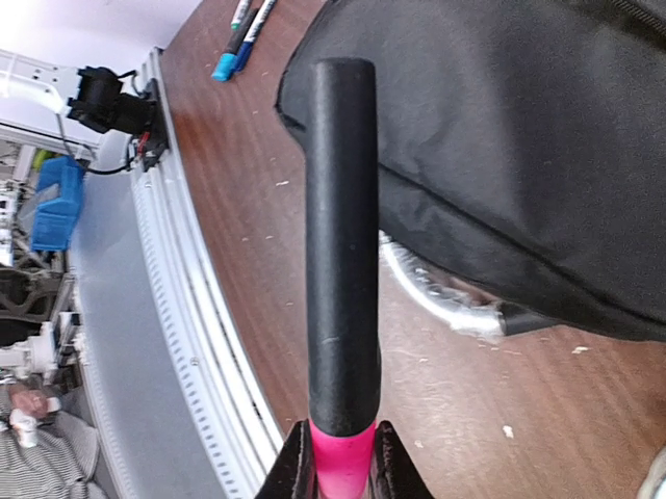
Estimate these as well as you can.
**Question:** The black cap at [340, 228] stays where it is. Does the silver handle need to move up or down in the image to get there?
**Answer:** up

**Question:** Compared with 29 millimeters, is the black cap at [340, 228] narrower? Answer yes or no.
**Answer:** yes

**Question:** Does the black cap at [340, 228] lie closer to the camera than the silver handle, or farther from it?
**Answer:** closer

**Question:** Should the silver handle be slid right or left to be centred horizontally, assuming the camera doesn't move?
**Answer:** left

